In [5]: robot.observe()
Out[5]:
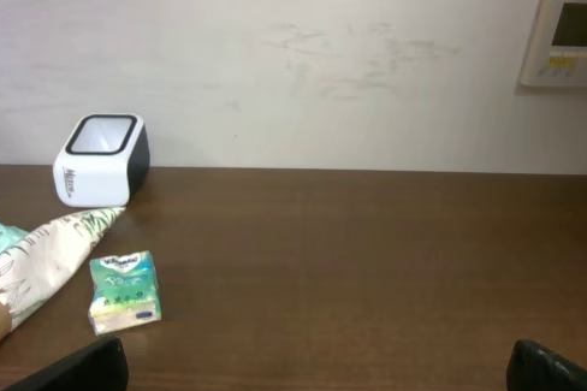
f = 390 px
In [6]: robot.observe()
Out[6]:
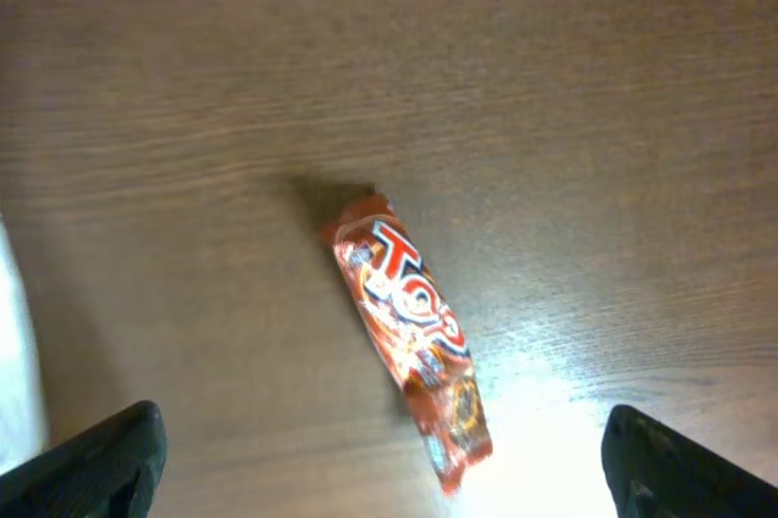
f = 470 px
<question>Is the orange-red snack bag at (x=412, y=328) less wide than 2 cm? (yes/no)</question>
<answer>no</answer>
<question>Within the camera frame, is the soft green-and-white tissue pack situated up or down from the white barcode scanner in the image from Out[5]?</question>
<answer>down</answer>
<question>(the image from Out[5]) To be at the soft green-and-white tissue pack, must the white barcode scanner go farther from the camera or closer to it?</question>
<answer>closer</answer>
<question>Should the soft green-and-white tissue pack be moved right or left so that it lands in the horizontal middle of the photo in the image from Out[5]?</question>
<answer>right</answer>
